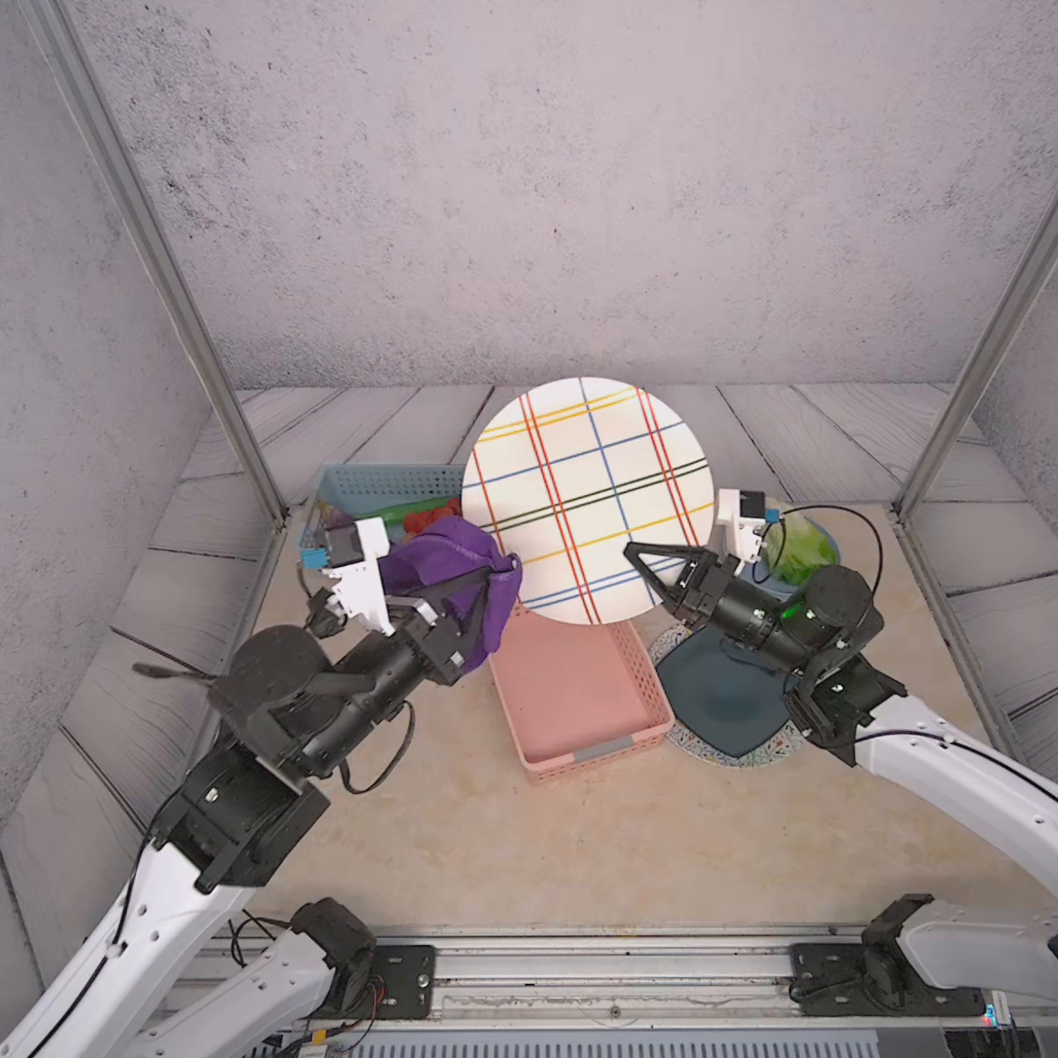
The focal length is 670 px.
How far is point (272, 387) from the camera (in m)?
1.082
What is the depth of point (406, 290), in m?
0.964
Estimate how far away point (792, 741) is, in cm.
92.9
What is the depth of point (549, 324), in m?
1.003
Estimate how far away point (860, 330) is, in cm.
100.6
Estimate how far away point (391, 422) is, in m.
1.134
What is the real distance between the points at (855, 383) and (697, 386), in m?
0.256
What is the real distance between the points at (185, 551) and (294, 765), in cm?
67.9
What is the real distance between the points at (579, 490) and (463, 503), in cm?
11.7
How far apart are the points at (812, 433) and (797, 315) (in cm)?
23.5
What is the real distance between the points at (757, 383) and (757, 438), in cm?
11.5
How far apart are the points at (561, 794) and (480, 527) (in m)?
0.427
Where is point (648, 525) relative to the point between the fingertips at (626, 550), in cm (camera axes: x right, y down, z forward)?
2.3, -2.5, 0.4
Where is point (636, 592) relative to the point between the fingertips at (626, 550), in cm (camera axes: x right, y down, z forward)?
0.9, 4.2, -0.8
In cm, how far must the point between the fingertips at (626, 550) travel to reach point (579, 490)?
7.7
